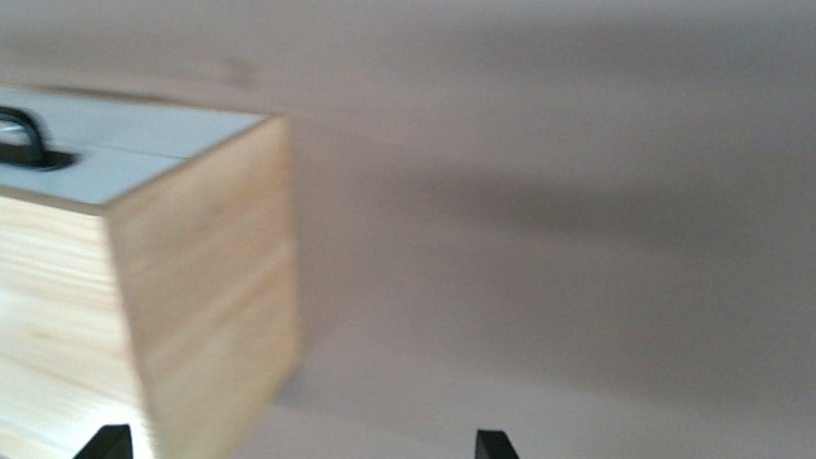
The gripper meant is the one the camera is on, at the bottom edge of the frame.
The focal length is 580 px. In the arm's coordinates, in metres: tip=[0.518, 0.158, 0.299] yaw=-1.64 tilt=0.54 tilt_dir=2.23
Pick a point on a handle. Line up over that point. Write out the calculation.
Handle: pixel (35, 155)
Going straight down, the gripper lands at: (497, 139)
Gap right in the picture ≈ -0.260 m
Gap up in the picture ≈ 0.007 m, after correcting for the viewing angle (in raw pixels, the point is below the landing spot)
Picture right, in the arm's axes = (cos(yaw), sin(yaw)) = (cos(-1.64), sin(-1.64)) = (-0.069, -0.998)
Picture up, in the arm's axes = (-sin(yaw), cos(yaw)) = (0.998, -0.069)
Move = gap right × picture right + gap up × picture up = -0.260 × (-0.069, -0.998) + 0.007 × (0.998, -0.069) = (0.025, 0.259) m
New position = tip + move = (0.518, 0.158) + (0.025, 0.259) = (0.543, 0.417) m
Length of the move = √(0.025² + 0.259²) = 0.260 m
Already lined up (within 0.02 m)? 0.260 ≥ 0.02, so no
